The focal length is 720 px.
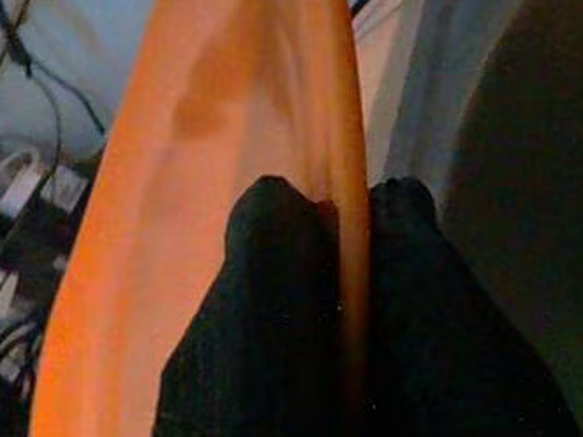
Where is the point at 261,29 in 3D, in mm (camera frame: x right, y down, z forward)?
(-7, -42, 154)

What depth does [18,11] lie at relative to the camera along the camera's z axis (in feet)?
1.73

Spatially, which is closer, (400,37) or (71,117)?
(400,37)

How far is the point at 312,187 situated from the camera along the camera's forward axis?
3.46 inches

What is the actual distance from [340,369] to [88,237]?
0.633 feet

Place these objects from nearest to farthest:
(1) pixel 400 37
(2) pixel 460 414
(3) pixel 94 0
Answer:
(2) pixel 460 414, (1) pixel 400 37, (3) pixel 94 0

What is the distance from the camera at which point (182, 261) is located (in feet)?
0.64

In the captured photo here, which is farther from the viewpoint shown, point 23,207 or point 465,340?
point 23,207

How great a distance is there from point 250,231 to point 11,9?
51.1 centimetres

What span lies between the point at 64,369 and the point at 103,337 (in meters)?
0.03

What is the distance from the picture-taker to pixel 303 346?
0.07 meters

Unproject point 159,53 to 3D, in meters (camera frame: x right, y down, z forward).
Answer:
(-0.042, -0.051, 0.215)

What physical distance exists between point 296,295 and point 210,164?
119 mm

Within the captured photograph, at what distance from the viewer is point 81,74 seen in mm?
602

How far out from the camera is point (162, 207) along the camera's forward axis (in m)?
0.21

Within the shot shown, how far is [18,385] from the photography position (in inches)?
22.30

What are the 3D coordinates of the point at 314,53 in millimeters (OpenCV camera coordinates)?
(3, -21, 89)

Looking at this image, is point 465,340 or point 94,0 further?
point 94,0

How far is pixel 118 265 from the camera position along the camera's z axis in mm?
229

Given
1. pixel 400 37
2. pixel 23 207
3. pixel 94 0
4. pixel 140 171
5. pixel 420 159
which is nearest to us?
pixel 140 171

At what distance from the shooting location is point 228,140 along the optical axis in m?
0.18

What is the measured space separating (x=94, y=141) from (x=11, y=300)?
169 millimetres
